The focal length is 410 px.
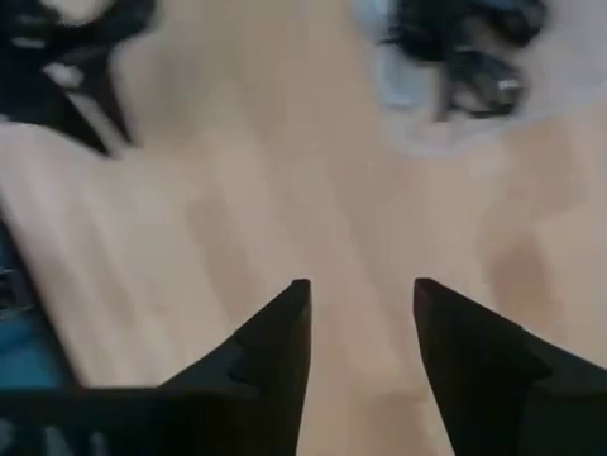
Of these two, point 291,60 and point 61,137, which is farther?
point 61,137

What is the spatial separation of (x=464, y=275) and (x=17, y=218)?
1.403 feet

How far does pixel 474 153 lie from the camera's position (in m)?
0.312

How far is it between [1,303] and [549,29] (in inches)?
20.98

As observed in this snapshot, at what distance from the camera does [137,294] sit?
0.400 meters

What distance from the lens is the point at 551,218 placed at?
0.307 metres

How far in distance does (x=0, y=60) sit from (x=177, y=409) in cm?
31.8

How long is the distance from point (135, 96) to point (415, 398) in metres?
0.363

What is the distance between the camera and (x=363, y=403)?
0.368 m

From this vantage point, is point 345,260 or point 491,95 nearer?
point 491,95

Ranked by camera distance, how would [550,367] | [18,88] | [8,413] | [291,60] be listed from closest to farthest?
[8,413]
[550,367]
[18,88]
[291,60]

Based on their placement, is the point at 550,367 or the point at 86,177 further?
the point at 86,177

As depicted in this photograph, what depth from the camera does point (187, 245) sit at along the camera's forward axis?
14.95 inches

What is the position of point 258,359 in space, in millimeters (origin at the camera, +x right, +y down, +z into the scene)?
(-7, 20, 64)

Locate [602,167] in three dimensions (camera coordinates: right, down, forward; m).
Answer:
(0.225, -0.045, 0.293)

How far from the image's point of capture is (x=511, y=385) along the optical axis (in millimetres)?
60

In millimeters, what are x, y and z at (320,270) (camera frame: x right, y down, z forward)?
(15, 37, 356)

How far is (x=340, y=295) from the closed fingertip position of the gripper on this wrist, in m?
0.251

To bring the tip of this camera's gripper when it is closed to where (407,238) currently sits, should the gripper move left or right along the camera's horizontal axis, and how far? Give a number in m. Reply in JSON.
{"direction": "right", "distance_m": 0.070}

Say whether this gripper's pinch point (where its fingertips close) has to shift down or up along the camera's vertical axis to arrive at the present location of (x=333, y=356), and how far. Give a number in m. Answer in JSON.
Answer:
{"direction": "down", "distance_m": 0.097}

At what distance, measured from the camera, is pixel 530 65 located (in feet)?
0.961

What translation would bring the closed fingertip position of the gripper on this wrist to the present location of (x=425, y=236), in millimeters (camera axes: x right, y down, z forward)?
(84, -12, 223)

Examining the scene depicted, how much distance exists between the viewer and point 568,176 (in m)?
0.300

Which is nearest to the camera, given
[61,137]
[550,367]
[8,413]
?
[8,413]

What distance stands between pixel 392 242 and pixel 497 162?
103 mm

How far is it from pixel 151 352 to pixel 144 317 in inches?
1.44

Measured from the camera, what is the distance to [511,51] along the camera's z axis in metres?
0.294
